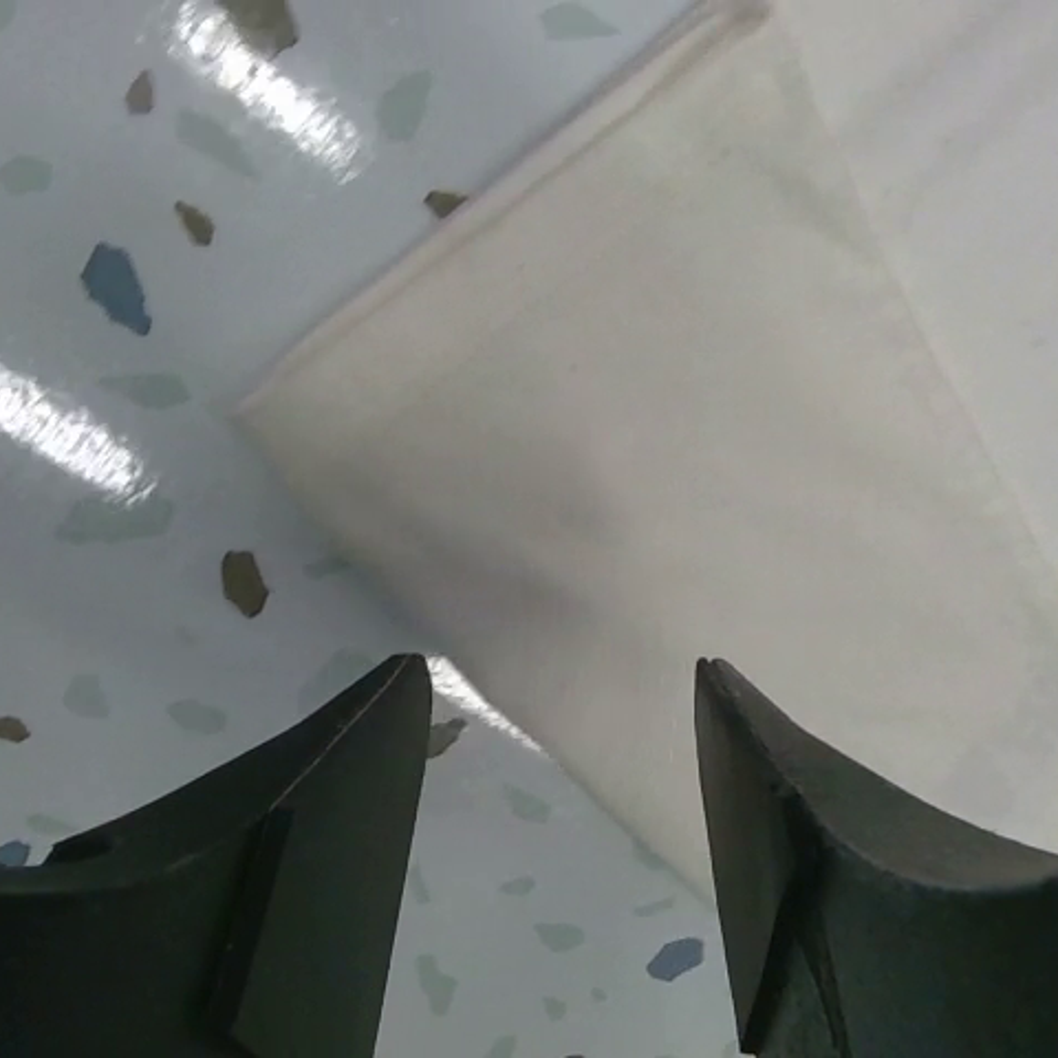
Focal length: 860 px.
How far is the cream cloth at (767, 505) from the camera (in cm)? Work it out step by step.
True span ≈ 13.3 cm
Edge pixels: (456, 662), (962, 408)
Span in the image = sqrt((962 - 456)^2 + (662 - 408)^2) = 566 px
Depth = focal length * true span / span in the image = 860 * 13.3 / 566 = 20.2 cm
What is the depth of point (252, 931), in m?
0.073
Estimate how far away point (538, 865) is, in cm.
20.2
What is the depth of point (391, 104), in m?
0.155
